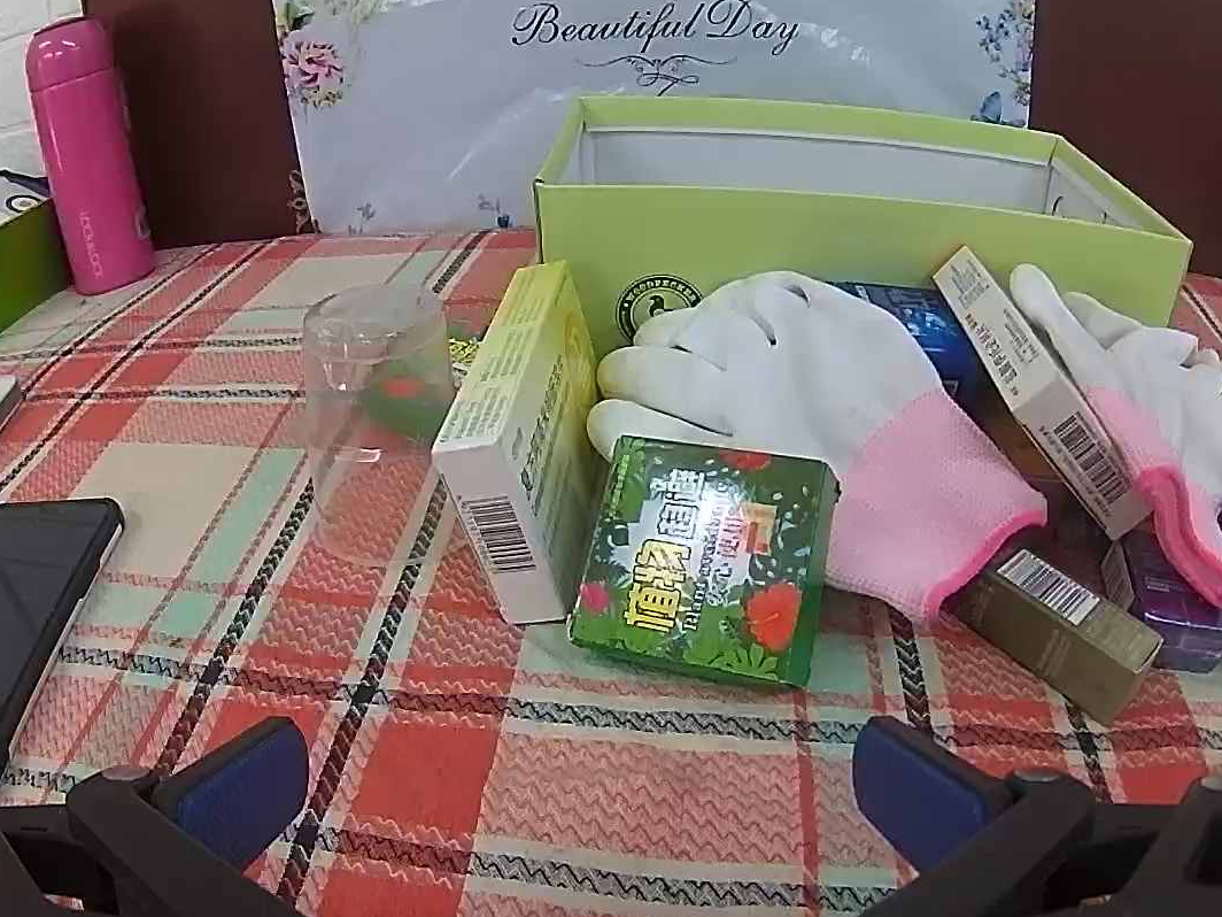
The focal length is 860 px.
(1) Is the olive box located at (1062, 624) lost if only the right half of the frame is kept?
Solution: no
(2) If a printed copy of the photo were rotated by 180 degrees once, where would the pink bottle located at (92, 159) be, right or left?
Solution: right
